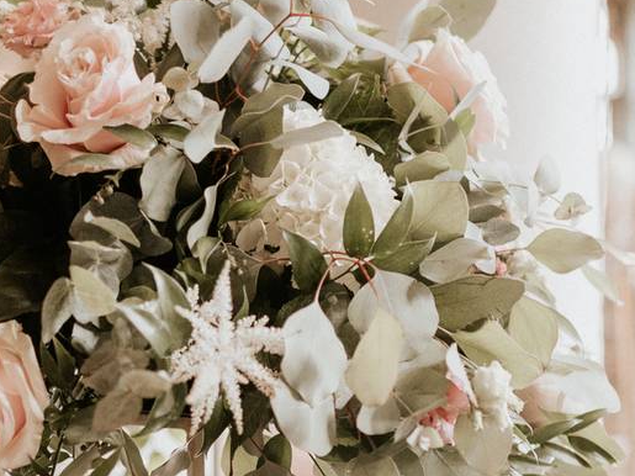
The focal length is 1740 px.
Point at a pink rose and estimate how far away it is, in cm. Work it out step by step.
Position in the image: (89, 99)
Endpoints: (75, 174), (102, 19)
Size in pixels = √((102 - 75)² + (174 - 19)²) = 157 px
True size ≈ 8.9 cm
Depth = focal length · true size / size in pixels = 1740 · 8.9 / 157 = 98.6 cm
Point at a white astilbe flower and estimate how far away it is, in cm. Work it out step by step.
Position in the image: (223, 354)
Endpoints: (196, 429), (228, 265)
Size in pixels = √((228 - 196)² + (429 - 265)²) = 167 px
True size ≈ 8.8 cm
Depth = focal length · true size / size in pixels = 1740 · 8.8 / 167 = 91.7 cm
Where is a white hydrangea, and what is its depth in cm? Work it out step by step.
Position in the image: (317, 188)
Endpoints: (242, 237), (374, 159)
Size in pixels = √((374 - 242)² + (237 - 159)²) = 153 px
True size ≈ 8.8 cm
Depth = focal length · true size / size in pixels = 1740 · 8.8 / 153 = 100.1 cm
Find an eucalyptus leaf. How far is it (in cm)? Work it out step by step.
Position in the image: (312, 354)
Endpoints: (306, 306), (318, 401)
Size in pixels = √((318 - 306)² + (401 - 306)²) = 96 px
True size ≈ 5.1 cm
Depth = focal length · true size / size in pixels = 1740 · 5.1 / 96 = 92.4 cm
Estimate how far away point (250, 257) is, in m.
1.010
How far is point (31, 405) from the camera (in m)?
0.941
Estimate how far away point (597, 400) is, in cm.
106.2
